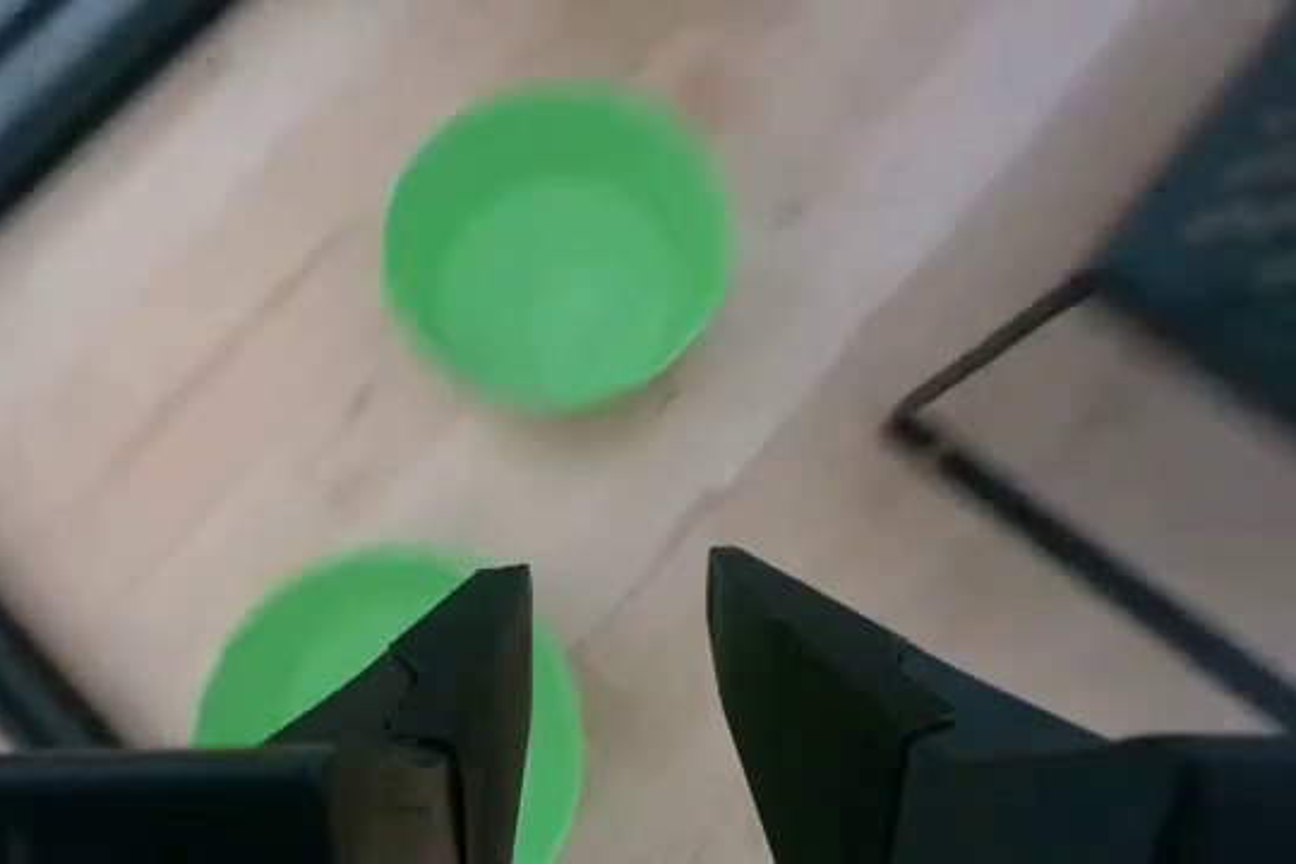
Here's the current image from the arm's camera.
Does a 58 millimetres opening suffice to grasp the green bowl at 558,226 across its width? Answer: Nope
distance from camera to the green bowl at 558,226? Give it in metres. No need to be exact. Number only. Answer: 0.32
